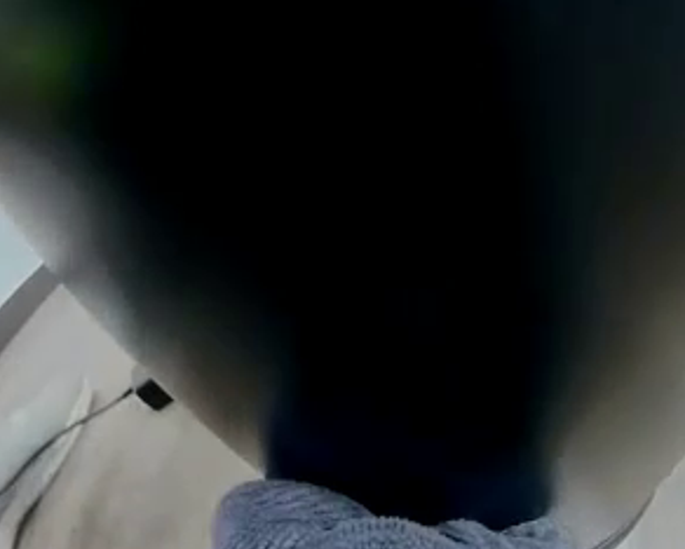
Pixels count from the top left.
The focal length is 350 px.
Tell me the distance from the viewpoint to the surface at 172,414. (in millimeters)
~293 millimeters

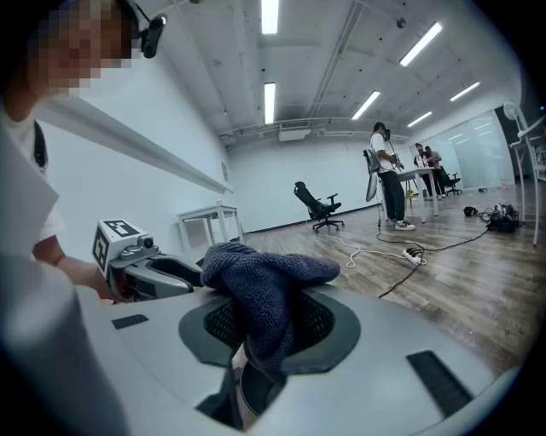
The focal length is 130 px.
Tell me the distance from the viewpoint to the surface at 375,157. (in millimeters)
~1433 millimeters

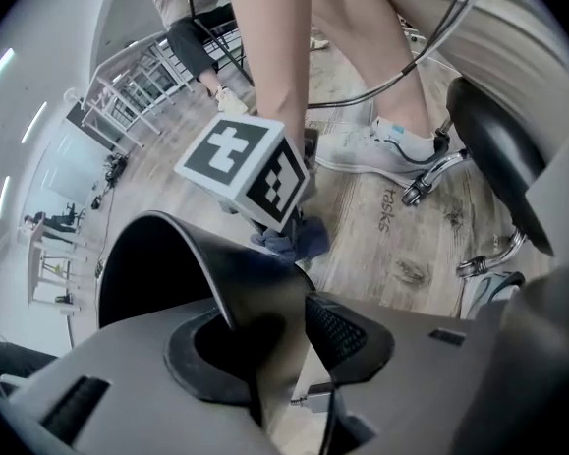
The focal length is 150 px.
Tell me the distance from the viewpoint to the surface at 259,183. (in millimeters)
~91 millimeters

